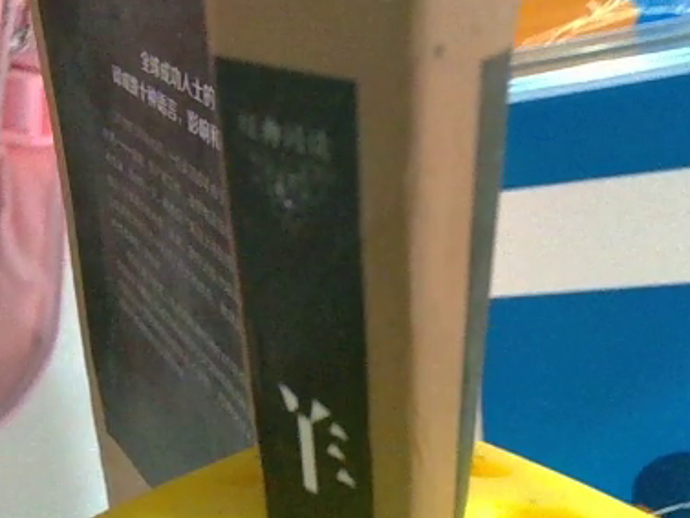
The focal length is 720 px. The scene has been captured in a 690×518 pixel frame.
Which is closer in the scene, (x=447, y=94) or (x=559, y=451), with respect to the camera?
(x=447, y=94)

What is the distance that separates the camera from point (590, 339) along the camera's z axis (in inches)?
27.34

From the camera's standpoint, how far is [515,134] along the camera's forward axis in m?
0.757

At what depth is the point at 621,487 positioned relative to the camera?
0.663 metres

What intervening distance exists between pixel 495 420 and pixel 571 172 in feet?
0.851

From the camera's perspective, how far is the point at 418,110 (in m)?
0.041

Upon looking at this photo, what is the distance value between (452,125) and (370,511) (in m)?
0.030

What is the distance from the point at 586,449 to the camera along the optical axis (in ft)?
2.228

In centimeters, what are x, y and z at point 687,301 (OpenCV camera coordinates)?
(31.9, 3.9, 66.8)

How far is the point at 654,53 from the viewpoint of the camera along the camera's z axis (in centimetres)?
69.4

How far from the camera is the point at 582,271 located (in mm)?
708

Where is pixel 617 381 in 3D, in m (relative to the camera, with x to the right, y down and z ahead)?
(0.256, 0.114, 0.679)

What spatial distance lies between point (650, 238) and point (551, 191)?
106 millimetres

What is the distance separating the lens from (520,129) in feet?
2.477

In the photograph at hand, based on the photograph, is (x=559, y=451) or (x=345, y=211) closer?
(x=345, y=211)

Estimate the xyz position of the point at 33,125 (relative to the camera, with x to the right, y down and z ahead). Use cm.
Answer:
(-14.2, -6.1, 32.6)

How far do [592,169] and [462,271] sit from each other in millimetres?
719

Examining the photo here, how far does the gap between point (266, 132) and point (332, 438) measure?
0.023 m

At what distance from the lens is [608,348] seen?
2.253 feet

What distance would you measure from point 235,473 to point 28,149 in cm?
29.0

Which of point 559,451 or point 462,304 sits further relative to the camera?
point 559,451
